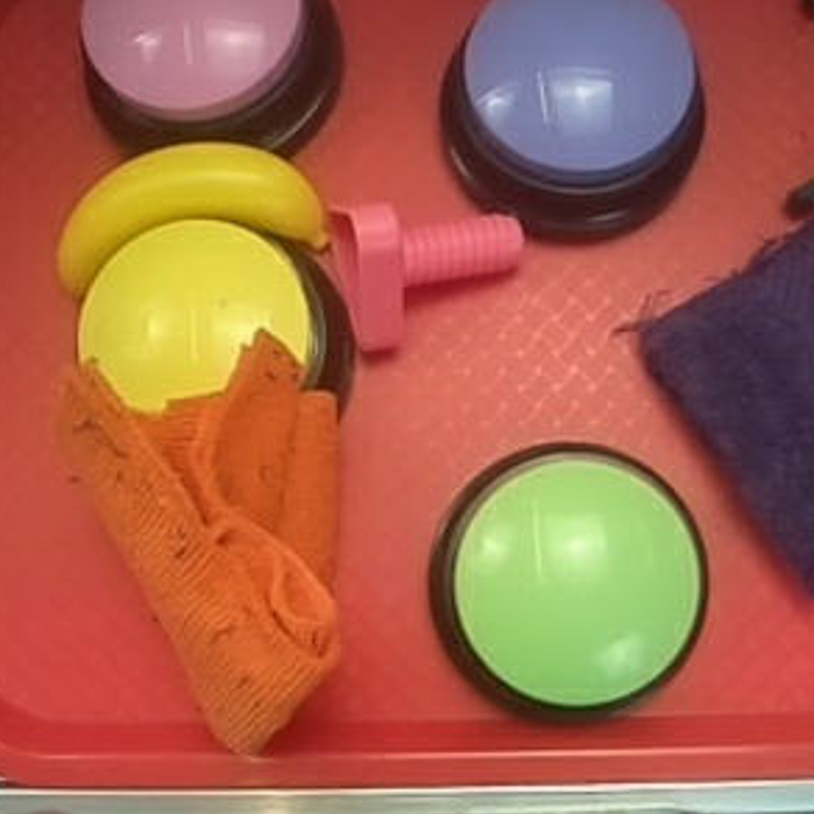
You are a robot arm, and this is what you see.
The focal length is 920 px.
If the purple button at (578, 82) and the pink bolt at (416, 255) traded places, would the pink bolt at (416, 255) then be on the left or right of the purple button at (578, 82) in the photo?
1. left
2. right
2
Moving the green button at (572, 581) away from the photo's centre by pushing: which side is the pusher on, left or right?
1. left
2. right
1
Of left or right, which half of the picture contains the green button at (572, 581)?
1. left
2. right
2
